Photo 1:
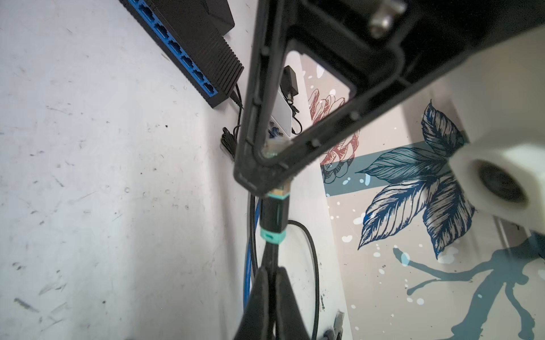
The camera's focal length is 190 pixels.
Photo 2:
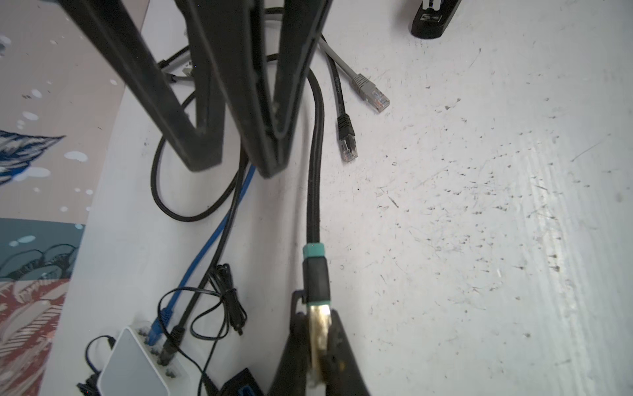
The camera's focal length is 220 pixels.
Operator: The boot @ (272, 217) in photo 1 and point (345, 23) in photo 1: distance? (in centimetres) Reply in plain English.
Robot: Straight line: 7.3 cm.
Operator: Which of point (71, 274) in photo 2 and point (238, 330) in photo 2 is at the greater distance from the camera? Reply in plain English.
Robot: Farther: point (71, 274) in photo 2
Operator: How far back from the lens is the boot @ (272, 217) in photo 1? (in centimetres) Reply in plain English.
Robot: 8.9 cm or so.
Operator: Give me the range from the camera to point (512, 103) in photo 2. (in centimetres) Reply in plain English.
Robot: That's 16.8 cm.
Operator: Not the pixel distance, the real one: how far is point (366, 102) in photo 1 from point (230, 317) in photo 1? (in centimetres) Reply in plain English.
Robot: About 21.4 cm apart.
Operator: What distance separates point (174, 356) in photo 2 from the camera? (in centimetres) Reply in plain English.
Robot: I'd estimate 23.8 cm.
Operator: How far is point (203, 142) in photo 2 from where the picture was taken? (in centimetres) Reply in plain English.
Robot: It's 8.8 cm away.
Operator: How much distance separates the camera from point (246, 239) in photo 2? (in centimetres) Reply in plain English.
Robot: Depth: 23.7 cm.
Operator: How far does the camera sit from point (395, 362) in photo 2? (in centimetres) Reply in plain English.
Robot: About 15.9 cm.
